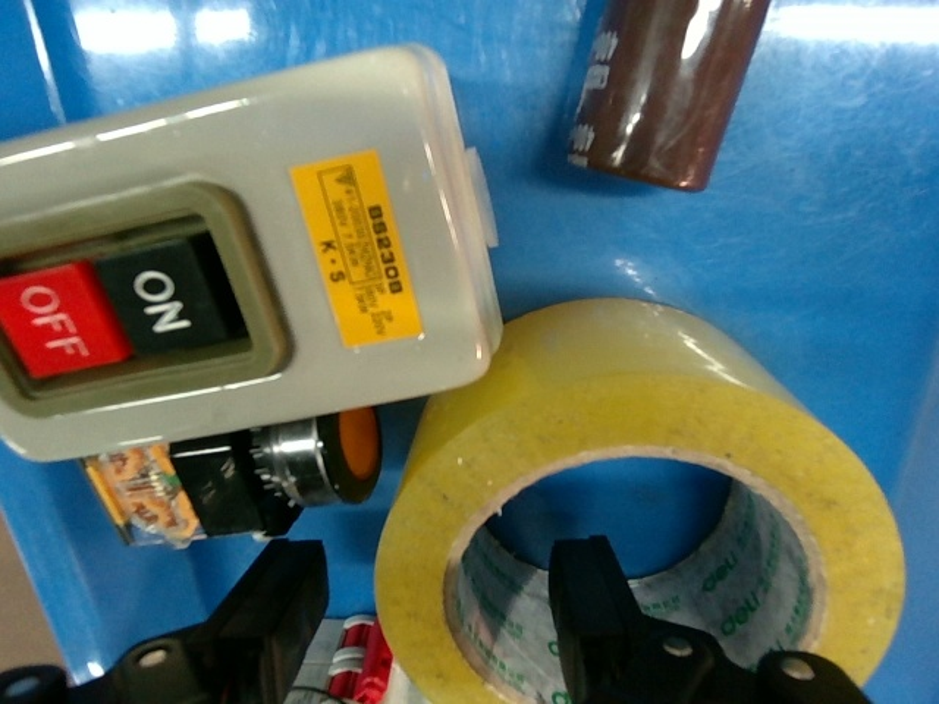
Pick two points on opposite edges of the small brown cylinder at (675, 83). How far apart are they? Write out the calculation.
Real span ≈ 2.8 cm
Edges: (590, 62), (737, 99)
Span in the image = √((737 - 590)² + (99 - 62)²) = 152 px
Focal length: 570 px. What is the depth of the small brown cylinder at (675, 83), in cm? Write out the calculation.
Depth = focal length × real span / span in the image = 570 × 2.8 / 152 = 10.5 cm
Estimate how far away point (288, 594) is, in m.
0.12
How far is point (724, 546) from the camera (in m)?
0.16
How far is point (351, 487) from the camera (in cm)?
13.6
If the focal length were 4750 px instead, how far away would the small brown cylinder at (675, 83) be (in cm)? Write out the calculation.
Depth = focal length × real span / span in the image = 4750 × 2.8 / 152 = 87.5 cm
